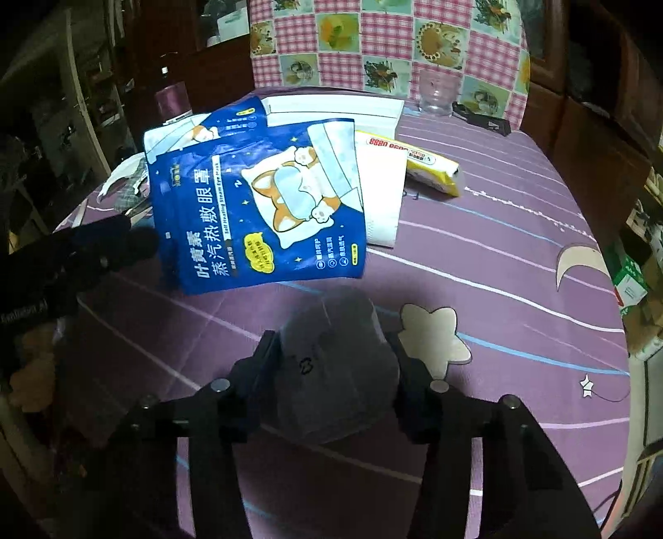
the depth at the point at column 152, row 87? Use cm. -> Approx. 74.7 cm.
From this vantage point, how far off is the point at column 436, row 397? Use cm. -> Approx. 7.0 cm.
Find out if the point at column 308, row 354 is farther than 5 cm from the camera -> Yes.
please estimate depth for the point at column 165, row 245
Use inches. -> Approx. 6.1 in.
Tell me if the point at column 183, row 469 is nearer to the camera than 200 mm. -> Yes.
